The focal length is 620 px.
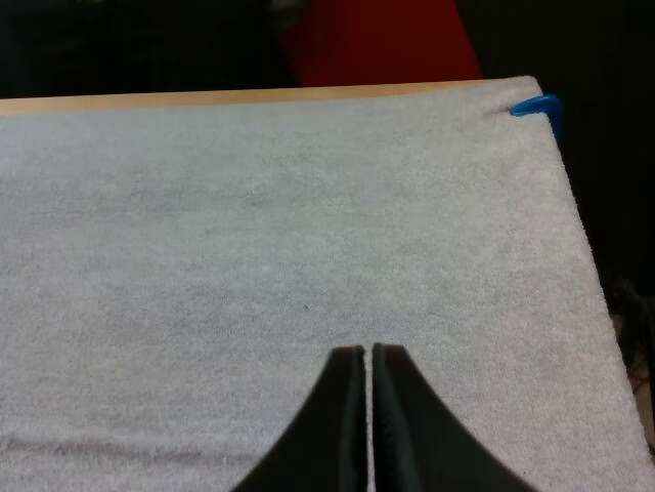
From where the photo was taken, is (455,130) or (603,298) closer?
(603,298)

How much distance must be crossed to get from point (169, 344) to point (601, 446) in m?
0.304

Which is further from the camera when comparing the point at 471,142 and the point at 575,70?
the point at 575,70

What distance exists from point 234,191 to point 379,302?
21.0 centimetres

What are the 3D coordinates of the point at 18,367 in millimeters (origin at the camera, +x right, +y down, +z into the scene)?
(-236, 84, 470)

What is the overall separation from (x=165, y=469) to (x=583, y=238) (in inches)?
14.45

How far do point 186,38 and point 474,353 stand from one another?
0.566 m

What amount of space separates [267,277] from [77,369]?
159 millimetres

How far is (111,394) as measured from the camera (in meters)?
0.443

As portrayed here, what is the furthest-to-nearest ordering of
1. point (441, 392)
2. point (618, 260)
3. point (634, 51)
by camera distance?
1. point (618, 260)
2. point (634, 51)
3. point (441, 392)

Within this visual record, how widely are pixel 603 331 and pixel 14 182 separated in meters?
0.582

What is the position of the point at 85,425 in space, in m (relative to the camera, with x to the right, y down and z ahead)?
(-0.169, 0.115, 0.426)

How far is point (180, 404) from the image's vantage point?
43.0 cm

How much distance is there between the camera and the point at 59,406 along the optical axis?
0.440 m

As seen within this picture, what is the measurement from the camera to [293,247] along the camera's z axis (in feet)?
1.777

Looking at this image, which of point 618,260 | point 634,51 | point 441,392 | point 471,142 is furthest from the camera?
point 618,260

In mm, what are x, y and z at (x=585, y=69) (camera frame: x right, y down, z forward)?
(381, -283, 955)

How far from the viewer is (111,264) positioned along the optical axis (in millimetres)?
548

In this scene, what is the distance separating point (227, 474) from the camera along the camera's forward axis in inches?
15.28

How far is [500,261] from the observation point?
19.86 inches

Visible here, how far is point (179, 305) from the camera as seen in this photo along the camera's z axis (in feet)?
1.647

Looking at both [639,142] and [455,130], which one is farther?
[639,142]

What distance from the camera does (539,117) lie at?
655 millimetres
